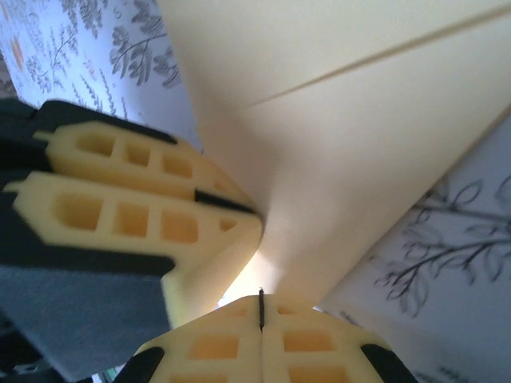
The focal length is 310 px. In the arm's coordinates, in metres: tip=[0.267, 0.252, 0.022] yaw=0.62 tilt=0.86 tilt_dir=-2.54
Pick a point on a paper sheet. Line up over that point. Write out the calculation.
Paper sheet: pixel (243, 51)
Where the gripper would land: (288, 291)
Gap right in the picture: about -0.018 m
Gap up in the picture: about 0.071 m
Picture right, in the arm's axes = (cos(yaw), sin(yaw)) = (cos(0.62), sin(0.62)) = (0.814, 0.581)
Picture up, in the arm's axes = (-sin(yaw), cos(yaw)) = (-0.581, 0.814)
Move = gap right * picture right + gap up * picture up = -0.018 * (0.814, 0.581) + 0.071 * (-0.581, 0.814) = (-0.056, 0.047) m
New position = tip + move = (0.267, 0.252) + (-0.056, 0.047) = (0.211, 0.299) m
Distance to move = sqrt((-0.056)^2 + 0.047^2) = 0.073 m
Lined up to begin with (within 0.02 m)? 0.073 >= 0.02, so no
